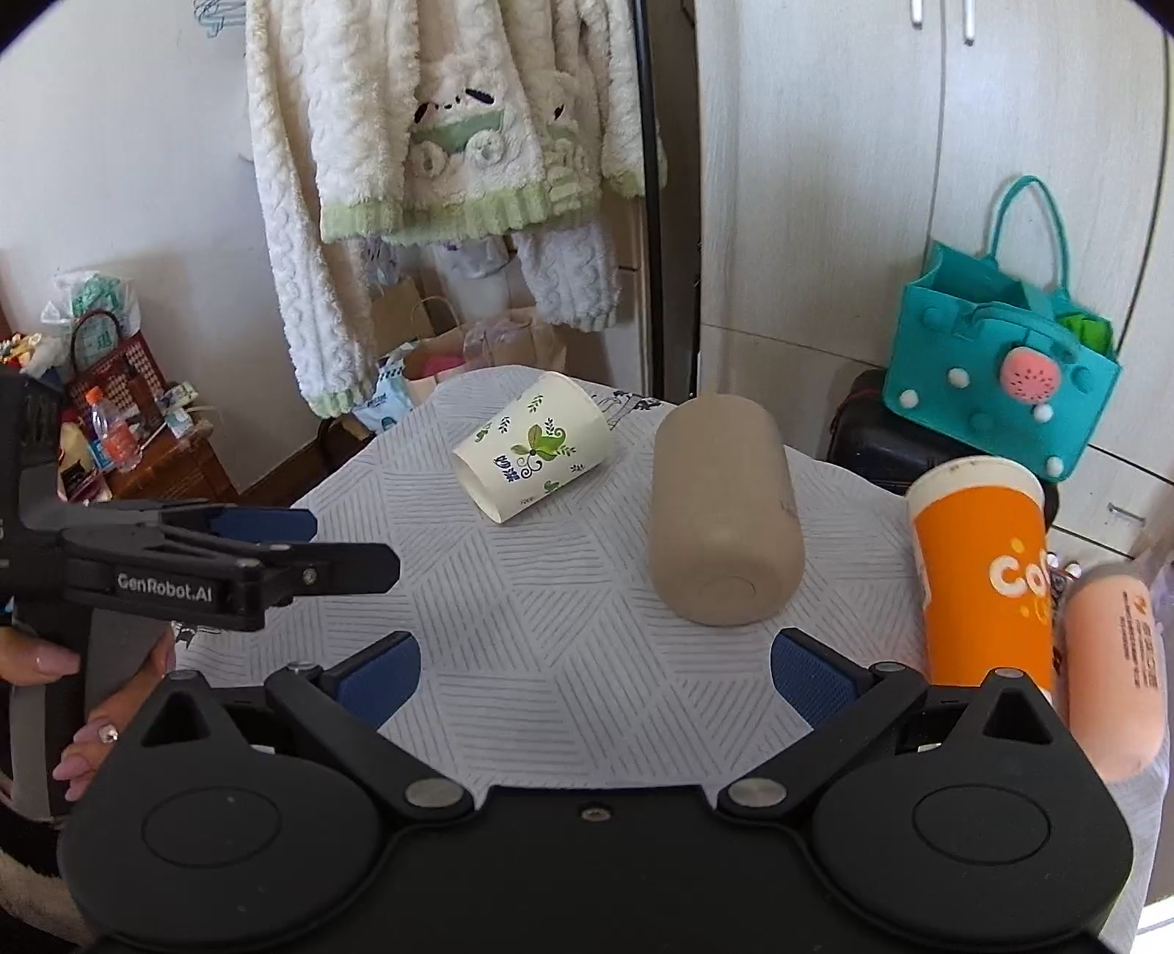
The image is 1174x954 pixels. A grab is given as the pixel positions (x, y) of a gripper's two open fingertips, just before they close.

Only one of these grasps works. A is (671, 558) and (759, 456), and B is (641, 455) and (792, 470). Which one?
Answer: B

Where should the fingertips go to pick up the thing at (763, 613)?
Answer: [[632, 501], [803, 503]]

